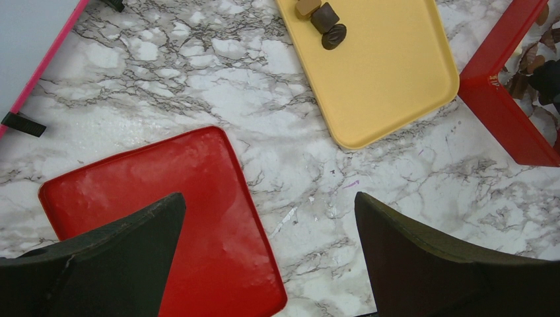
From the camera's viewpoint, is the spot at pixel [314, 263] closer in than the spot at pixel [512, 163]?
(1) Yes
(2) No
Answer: 1
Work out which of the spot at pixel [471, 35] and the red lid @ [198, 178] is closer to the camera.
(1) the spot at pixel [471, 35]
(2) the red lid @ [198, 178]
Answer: 2
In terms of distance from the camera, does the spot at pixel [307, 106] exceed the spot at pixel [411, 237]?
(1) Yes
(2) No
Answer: 1
